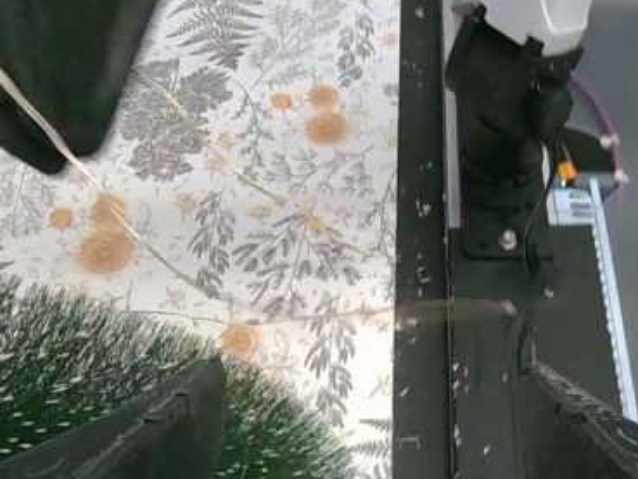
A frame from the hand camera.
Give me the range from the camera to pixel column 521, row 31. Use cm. 44.4 centimeters
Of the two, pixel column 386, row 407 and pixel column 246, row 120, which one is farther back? pixel column 246, row 120
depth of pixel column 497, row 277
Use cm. 51.9 centimeters
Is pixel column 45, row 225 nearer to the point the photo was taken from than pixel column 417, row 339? no
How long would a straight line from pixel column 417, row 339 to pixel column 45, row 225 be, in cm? 32.2 centimeters
